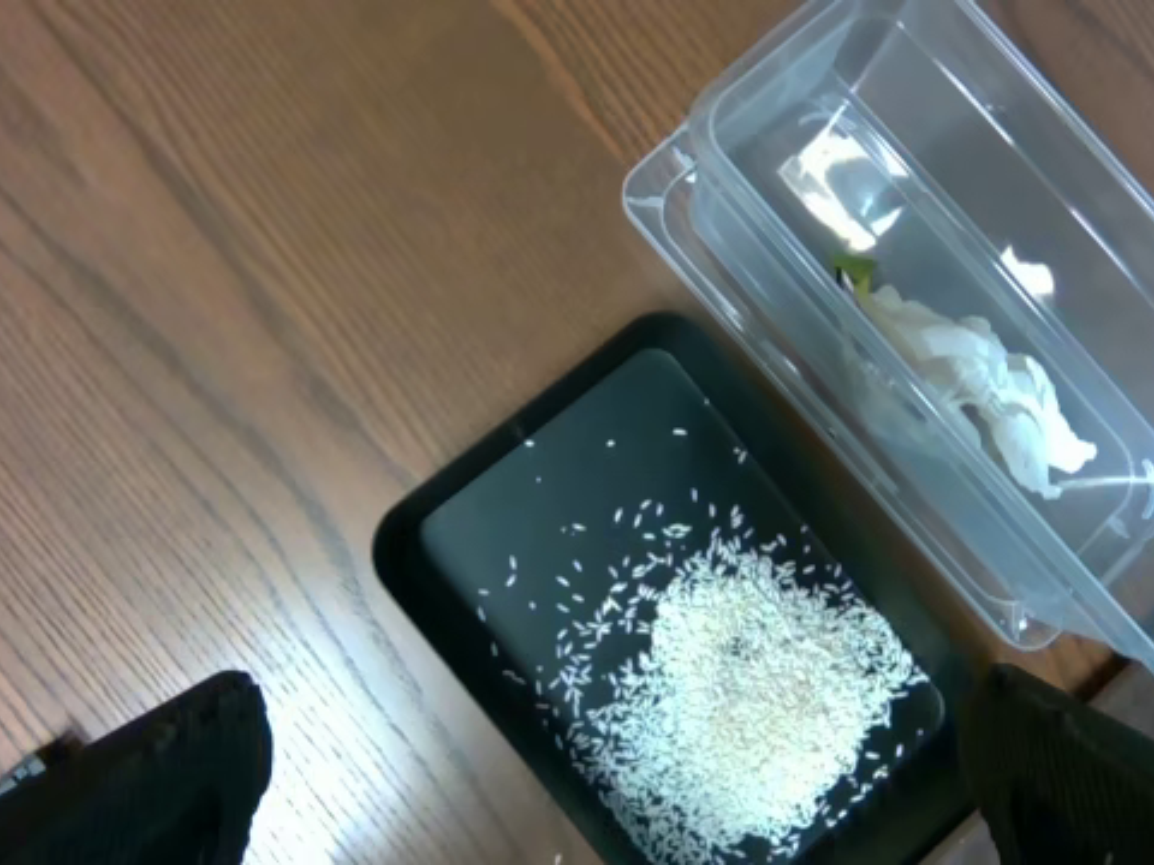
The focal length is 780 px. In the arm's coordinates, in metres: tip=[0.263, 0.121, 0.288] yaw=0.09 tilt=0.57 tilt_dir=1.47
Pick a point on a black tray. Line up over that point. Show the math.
Black tray: pixel (655, 428)
Spot straight below the gripper: (533, 564)
Error right in the picture ≈ 0.060 m
Error up in the picture ≈ 0.069 m
Picture right, in the arm's axes = (cos(yaw), sin(yaw)) = (cos(0.09), sin(0.09)) = (0.996, 0.090)
Picture up, in the arm's axes = (-sin(yaw), cos(yaw)) = (-0.090, 0.996)
Move = error right × picture right + error up × picture up = 0.060 × (0.996, 0.090) + 0.069 × (-0.090, 0.996) = (0.054, 0.074) m
Target = tip + move = (0.263, 0.121) + (0.054, 0.074) = (0.317, 0.195) m
Length of the move = √(0.054² + 0.074²) = 0.092 m
Lined up already (within 0.02 m)? 0.092 ≥ 0.02, so no
